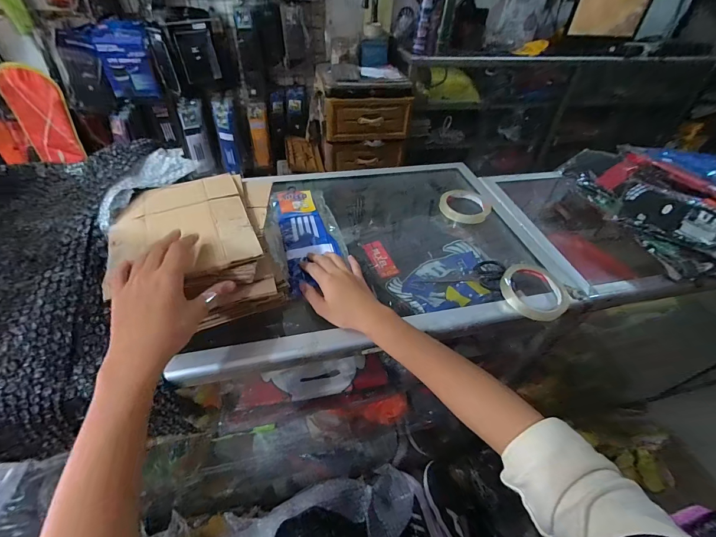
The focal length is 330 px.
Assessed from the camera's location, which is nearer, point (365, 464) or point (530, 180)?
point (530, 180)

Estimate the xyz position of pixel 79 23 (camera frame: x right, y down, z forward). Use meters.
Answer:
(-1.188, -1.046, 1.402)

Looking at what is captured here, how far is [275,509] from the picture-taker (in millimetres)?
819

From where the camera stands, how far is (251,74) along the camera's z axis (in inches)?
64.66

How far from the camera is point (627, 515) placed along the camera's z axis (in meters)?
0.244

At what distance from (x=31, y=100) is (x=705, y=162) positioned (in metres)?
2.224

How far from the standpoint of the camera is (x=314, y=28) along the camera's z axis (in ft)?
5.283

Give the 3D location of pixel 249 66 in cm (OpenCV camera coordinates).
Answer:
(-53.2, -99.5, 161.6)

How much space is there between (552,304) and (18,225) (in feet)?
2.524

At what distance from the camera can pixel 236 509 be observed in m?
0.849

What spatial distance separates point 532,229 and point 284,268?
47.5 cm

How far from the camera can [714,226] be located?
1.778 ft

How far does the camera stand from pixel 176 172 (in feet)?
1.590

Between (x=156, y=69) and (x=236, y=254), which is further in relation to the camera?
(x=156, y=69)

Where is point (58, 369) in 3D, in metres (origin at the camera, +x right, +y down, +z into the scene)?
(-0.329, 0.110, 0.360)

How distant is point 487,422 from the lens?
36.8cm

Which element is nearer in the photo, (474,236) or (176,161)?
(176,161)

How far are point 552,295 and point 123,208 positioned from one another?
617 millimetres

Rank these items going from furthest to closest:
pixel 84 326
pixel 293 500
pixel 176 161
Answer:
pixel 293 500 > pixel 176 161 > pixel 84 326

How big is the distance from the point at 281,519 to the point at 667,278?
0.955 metres

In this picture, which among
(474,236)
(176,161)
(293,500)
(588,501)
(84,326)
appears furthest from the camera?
(293,500)

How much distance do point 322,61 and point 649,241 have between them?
5.563ft

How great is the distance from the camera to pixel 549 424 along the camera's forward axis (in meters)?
0.346
